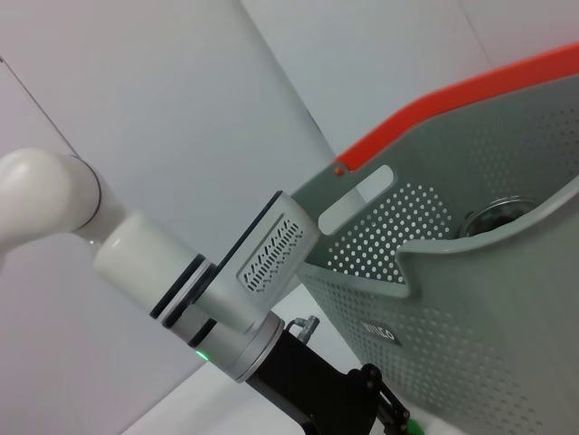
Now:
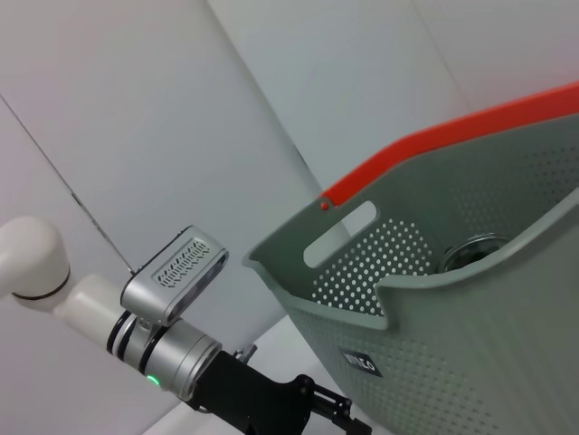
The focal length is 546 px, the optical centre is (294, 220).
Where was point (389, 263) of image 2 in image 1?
[407, 229]
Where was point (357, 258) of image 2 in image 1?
[374, 225]
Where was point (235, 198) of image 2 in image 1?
[247, 166]
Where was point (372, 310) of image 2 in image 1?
[389, 277]
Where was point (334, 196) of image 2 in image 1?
[349, 160]
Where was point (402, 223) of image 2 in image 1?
[420, 187]
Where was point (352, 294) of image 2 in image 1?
[369, 262]
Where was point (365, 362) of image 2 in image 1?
[385, 332]
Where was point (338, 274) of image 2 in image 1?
[354, 241]
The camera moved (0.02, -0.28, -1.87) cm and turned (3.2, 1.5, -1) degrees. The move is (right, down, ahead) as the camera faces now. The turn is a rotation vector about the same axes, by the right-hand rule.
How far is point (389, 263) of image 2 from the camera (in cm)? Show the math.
Same point in image 1: (407, 229)
Lens distortion: small
Corrected for the turn = (407, 229) rotated by (-3.2, -1.5, 1) degrees = (392, 261)
Parallax in x = 392 − 389 = 3 px, too small to triangulate
Depth ≈ 64.0 cm
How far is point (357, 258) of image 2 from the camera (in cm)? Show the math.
Same point in image 1: (374, 225)
Lens distortion: small
Corrected for the turn = (374, 225) rotated by (-3.2, -1.5, 1) degrees = (359, 257)
Parallax in x = 359 − 357 = 2 px, too small to triangulate
Depth ≈ 62.7 cm
